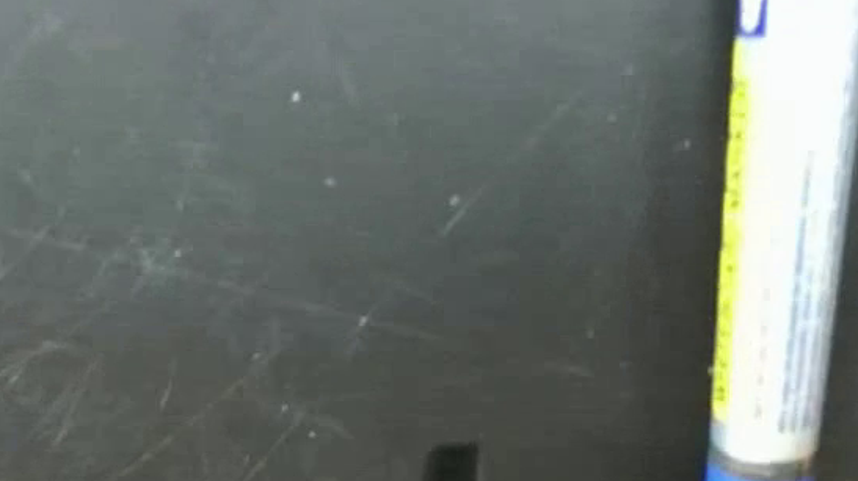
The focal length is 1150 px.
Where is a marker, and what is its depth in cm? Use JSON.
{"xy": [788, 193], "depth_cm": 16.8}
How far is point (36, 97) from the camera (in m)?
0.178
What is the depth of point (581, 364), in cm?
19.5
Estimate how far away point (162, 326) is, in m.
0.195
